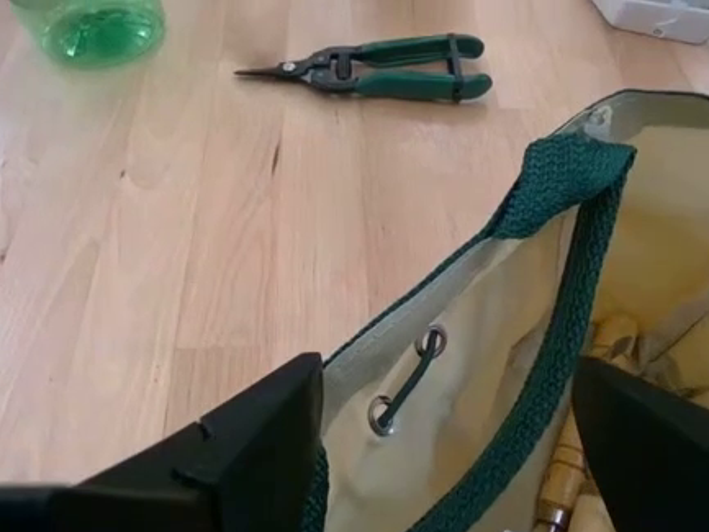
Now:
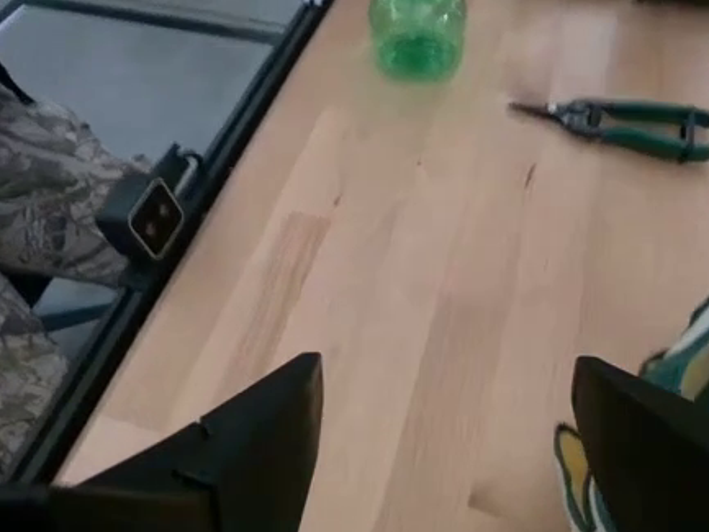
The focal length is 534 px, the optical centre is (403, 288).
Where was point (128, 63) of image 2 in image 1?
out of view
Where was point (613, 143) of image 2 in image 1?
[372, 95]
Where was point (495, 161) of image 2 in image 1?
[227, 148]
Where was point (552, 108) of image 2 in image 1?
[290, 68]
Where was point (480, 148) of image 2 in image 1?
[205, 135]
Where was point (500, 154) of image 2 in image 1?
[232, 138]
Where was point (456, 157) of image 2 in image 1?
[173, 155]
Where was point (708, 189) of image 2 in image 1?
[492, 127]
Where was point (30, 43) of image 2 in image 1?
out of view
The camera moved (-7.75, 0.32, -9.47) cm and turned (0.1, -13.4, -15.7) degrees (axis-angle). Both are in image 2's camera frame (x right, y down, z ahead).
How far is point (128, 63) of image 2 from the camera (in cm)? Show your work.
Match in image 1: out of view, so can't triangulate
Depth by eye: about 181.0 cm
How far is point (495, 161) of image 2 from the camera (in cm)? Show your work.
Match in image 1: (227, 148)
Lens distortion: small
With the camera's turn undone = (227, 148) rotated by (-0.1, 13.4, 15.7) degrees = (398, 130)
Disparity in x = 398 - 495 = -97 px
Pixels from centre = 398 - 403 = -5 px
Depth = (focal length * move right - pixels from centre * move ahead) / disparity = (534 * (-7.75) - (-5) * (-9.47)) / (-97) = (-4138.5 - 47.35) / (-97) = -4185.85 / (-97) = 43.2 cm
